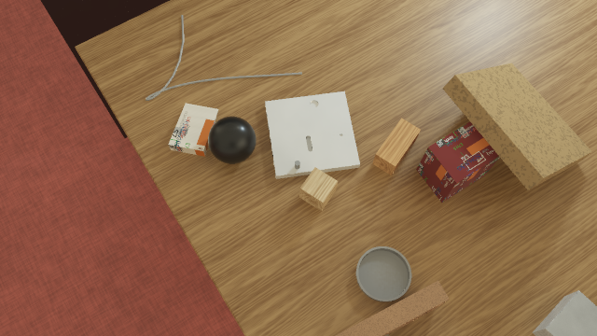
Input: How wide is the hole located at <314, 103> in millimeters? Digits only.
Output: 13
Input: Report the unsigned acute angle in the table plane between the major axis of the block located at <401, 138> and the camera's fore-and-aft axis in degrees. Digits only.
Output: 33
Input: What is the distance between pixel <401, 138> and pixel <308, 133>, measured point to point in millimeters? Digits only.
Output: 133
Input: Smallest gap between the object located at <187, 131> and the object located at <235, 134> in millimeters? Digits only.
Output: 10
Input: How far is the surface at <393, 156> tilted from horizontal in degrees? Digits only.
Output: 0
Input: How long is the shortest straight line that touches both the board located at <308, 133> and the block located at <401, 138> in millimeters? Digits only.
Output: 20
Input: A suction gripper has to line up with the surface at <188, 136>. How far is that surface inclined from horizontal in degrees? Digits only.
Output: 14
